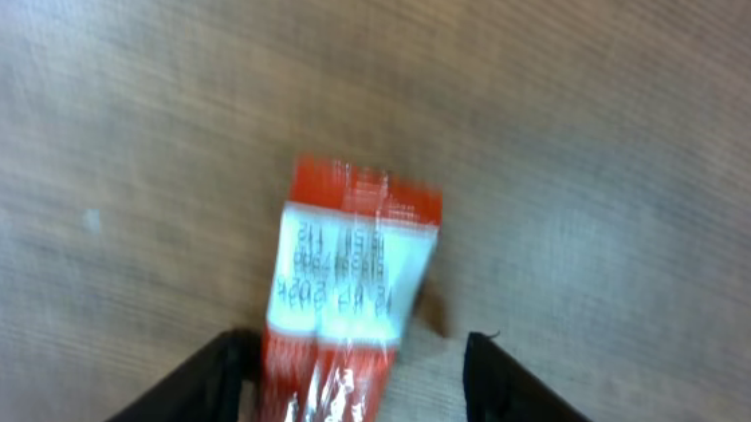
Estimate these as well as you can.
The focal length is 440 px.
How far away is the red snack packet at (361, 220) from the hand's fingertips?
Around 35 mm
